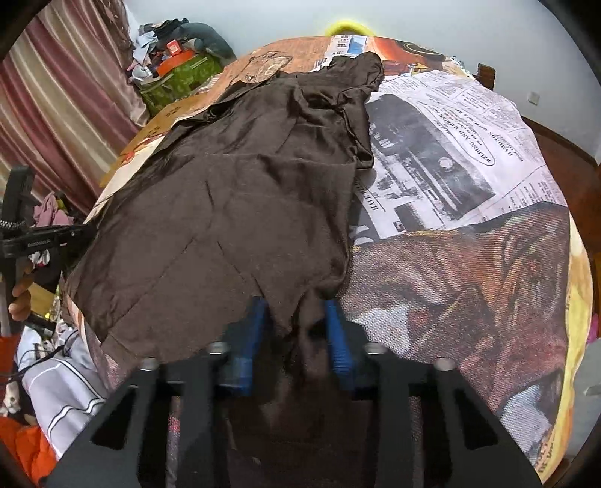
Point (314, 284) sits 4.9 inches from the camera.
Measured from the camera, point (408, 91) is 8.7 inches away.
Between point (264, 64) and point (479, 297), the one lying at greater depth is point (264, 64).
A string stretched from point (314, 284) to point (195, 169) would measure 6.1 inches.
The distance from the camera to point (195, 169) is 7.6 inches.
